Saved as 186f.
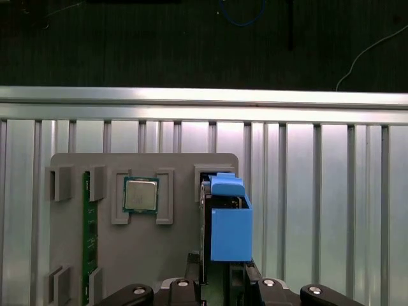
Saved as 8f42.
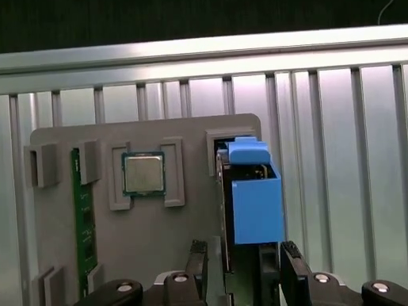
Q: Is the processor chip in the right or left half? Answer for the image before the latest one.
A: left
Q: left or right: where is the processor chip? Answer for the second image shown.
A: left
